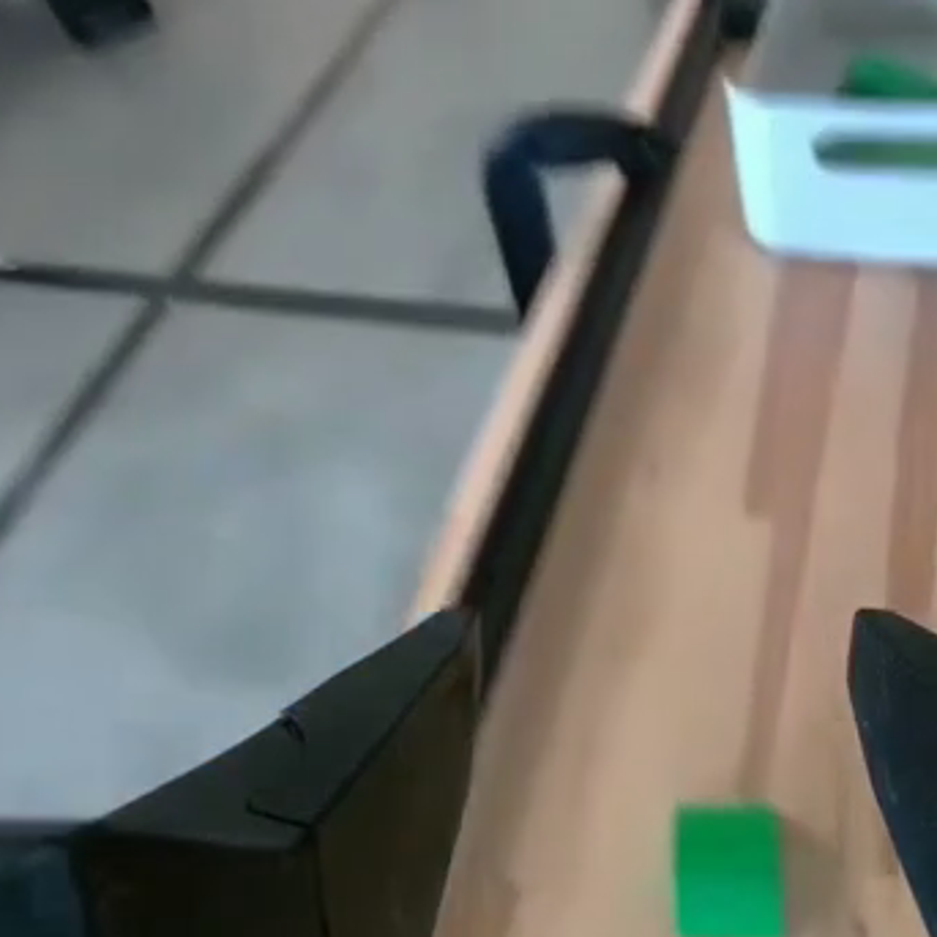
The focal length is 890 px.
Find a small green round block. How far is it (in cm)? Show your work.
Pixel: (730, 872)
Edges: (676, 875), (782, 875)
Size in pixels = 782 - 676 = 106 px
Real size ~ 3.0 cm
Depth = focal length * real size / size in pixels = 890 * 3.0 / 106 = 25.2 cm
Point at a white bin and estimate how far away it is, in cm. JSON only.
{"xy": [875, 214], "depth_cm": 37.9}
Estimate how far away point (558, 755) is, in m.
0.30
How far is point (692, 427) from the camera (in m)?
0.37
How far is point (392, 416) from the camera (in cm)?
163.8
